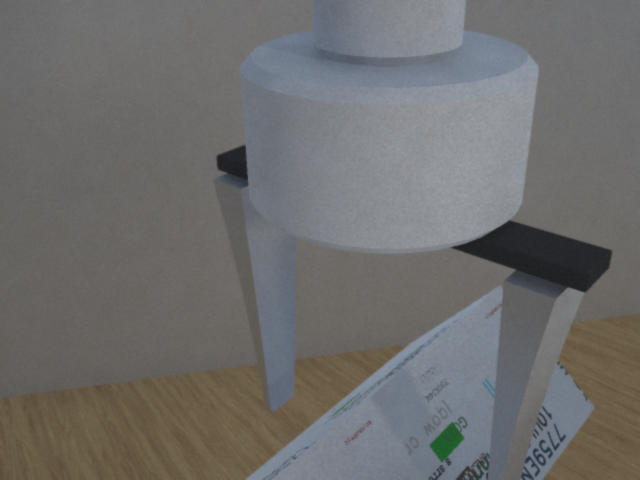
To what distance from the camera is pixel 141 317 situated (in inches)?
104.22

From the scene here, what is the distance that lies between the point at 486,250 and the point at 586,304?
3.544m

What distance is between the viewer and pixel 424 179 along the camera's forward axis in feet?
0.557

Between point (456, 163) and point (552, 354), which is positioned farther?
point (552, 354)

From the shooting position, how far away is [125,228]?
2.556 metres

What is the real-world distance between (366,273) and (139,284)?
942 mm

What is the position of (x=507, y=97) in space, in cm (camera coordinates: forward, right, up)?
(17.0, 4.5, 3.5)

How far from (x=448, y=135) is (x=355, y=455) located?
12.2cm

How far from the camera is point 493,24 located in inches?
116.25

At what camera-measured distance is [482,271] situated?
319.8 centimetres

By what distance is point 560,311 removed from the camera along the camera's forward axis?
0.184 meters

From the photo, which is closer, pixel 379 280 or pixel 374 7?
pixel 374 7

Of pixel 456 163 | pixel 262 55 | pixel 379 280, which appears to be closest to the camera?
pixel 456 163

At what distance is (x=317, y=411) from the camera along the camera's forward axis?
2.465 m

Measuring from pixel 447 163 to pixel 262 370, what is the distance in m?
0.142

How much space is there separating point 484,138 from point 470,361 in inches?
5.47

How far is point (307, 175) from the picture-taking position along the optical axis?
176 mm

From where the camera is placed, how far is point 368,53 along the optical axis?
0.177 meters

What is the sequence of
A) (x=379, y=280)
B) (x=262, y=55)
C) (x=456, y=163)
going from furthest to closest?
(x=379, y=280)
(x=262, y=55)
(x=456, y=163)

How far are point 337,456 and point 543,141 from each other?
315.2 cm

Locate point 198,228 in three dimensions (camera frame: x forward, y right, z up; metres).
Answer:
(2.658, -0.461, 0.044)

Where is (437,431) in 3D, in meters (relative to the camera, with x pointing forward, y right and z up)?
(0.260, 0.044, -0.071)
